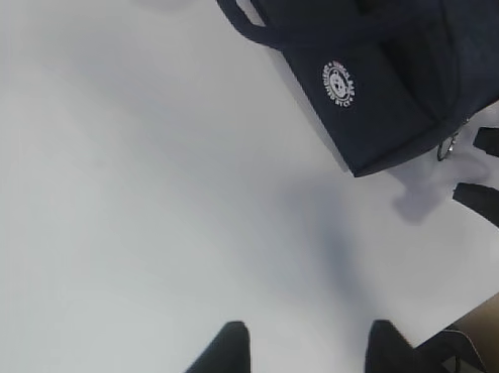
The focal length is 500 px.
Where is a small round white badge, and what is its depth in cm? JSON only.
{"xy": [339, 82], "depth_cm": 36.4}
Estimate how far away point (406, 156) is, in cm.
36.3
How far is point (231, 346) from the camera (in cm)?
10.3
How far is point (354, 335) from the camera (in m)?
0.43
